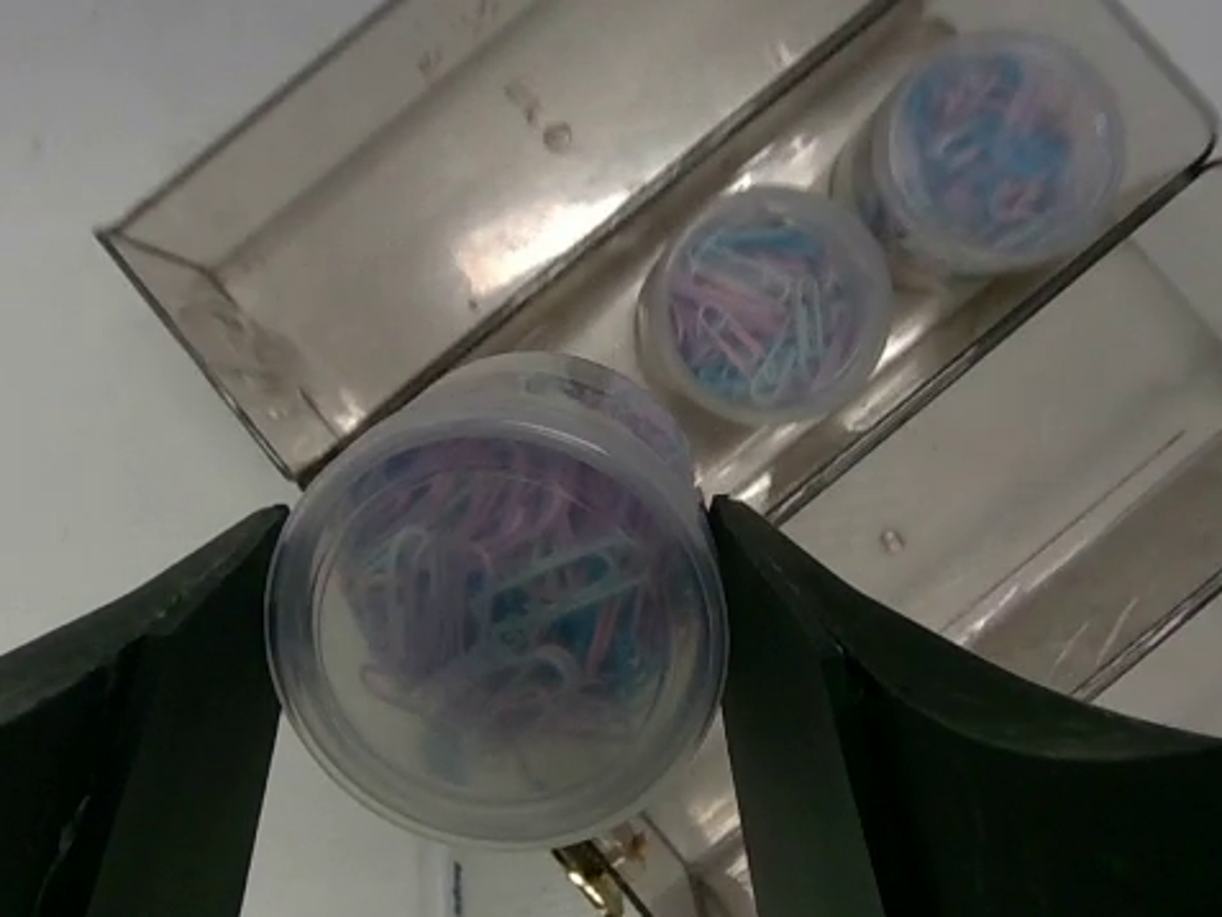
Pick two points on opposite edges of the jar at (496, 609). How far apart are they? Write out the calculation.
Physical span ≈ 5.8 cm
Opposite edges: (273, 665), (713, 555)
Span in the image = sqrt((713 - 273)^2 + (665 - 555)^2) = 454 px
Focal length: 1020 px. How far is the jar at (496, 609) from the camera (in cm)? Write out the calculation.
Distance = focal length * physical span / span in the image = 1020 * 5.8 / 454 = 13.0 cm
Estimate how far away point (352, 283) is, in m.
0.31
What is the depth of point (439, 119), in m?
0.31
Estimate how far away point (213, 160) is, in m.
0.31
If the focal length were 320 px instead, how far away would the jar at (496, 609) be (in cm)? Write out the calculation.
Distance = focal length * physical span / span in the image = 320 * 5.8 / 454 = 4.1 cm
